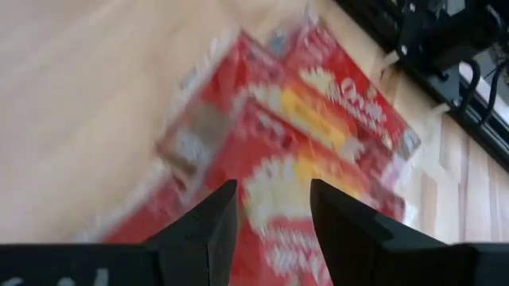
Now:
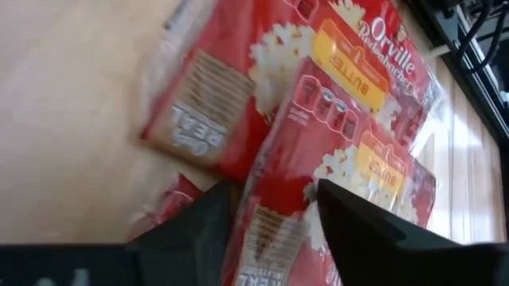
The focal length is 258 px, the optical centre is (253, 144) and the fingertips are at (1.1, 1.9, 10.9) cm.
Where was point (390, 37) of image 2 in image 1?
[362, 95]
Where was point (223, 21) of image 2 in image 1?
[215, 83]
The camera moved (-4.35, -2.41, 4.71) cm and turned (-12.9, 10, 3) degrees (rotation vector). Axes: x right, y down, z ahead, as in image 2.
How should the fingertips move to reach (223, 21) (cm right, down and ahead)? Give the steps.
In image 1: (215, 83)
Lens distortion: small
Corrected for the turn = (215, 83) rotated by (12.9, -10, -3) degrees = (156, 16)
Shift in x = 156 - 223 = -67 px
Pixels from centre = 156 - 253 = -97 px
Depth = (focal length * move right - pixels from centre * move ahead) / shift = (258 * (-4.35) - (-97) * 4.71) / (-67) = (-1122.3 - (-456.87)) / (-67) = -665.43 / (-67) = 9.9 cm
Right of the camera = (x - centre x) * depth / focal length = (223 - 253) * 9.9 / 258 = -1.2 cm
Down from the camera = (y - centre y) * depth / focal length = (21 - 144) * 9.9 / 258 = -4.7 cm
From the fingertips = (right, down, depth) - fingertips = (-1.2, -4.7, 9.9) - (1.1, 1.9, 10.9) = (-2.3, -6.6, -1.0) cm
Between the fingers? no
